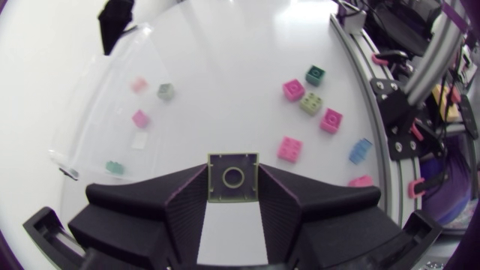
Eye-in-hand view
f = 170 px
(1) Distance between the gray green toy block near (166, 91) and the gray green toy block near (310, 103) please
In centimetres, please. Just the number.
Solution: 29.9
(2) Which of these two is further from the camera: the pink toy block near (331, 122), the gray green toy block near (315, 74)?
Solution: gray green toy block
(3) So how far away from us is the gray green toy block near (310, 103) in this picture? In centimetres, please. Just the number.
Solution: 26.8
